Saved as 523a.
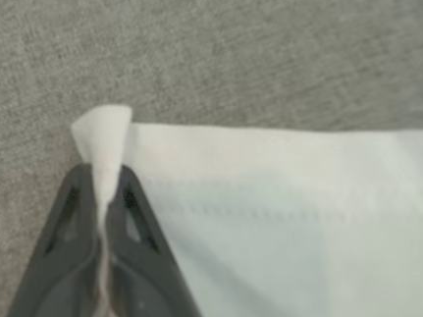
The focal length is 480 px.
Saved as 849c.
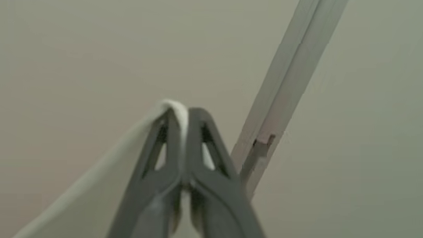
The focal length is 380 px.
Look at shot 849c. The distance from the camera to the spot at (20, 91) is 31.9 cm.
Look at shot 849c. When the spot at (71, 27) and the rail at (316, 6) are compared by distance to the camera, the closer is the spot at (71, 27).
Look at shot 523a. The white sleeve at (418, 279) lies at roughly 10.2 cm from the camera.
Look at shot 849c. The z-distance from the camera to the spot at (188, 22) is 35.4 cm.
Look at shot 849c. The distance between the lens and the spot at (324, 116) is 48.5 cm.
